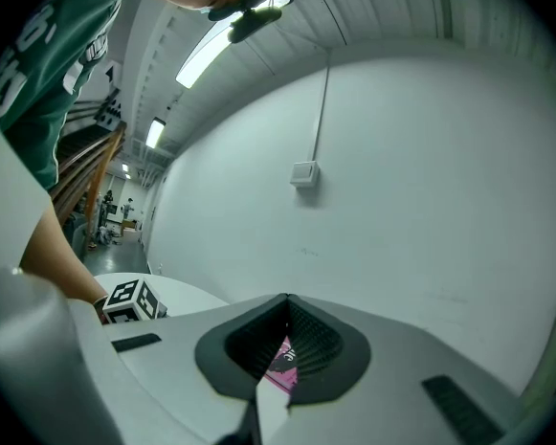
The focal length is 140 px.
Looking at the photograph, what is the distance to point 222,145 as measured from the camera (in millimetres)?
1092

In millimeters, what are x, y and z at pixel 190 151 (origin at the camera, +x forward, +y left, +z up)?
(1771, 1236, 996)

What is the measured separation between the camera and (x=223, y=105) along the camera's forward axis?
1.505 meters

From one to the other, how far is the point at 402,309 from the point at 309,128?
73.6 cm

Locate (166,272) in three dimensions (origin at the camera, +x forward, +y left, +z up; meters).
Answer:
(1.315, 1.223, -0.530)

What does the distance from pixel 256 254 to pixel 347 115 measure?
2.246 ft

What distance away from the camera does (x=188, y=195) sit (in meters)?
1.297

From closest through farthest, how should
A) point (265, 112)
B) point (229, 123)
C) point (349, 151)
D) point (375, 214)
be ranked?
point (375, 214)
point (349, 151)
point (265, 112)
point (229, 123)

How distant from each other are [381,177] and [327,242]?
0.848ft

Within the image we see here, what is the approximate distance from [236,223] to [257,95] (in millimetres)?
1153

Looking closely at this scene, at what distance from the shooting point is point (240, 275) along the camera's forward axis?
24.00 inches

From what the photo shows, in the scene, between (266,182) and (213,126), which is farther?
(213,126)

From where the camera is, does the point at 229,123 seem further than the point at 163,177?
No

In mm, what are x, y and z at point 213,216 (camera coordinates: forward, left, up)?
(863, 399, 37)

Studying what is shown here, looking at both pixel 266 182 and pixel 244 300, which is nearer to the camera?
pixel 244 300

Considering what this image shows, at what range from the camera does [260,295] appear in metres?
0.517

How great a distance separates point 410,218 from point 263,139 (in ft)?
2.570

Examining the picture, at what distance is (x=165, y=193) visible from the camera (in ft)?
7.190

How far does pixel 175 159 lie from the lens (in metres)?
2.452

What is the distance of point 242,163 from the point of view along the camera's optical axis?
81.5 cm

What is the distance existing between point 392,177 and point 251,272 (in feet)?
1.999

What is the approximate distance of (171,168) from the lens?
95.57 inches

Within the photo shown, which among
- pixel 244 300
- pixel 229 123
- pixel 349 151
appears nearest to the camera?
pixel 349 151
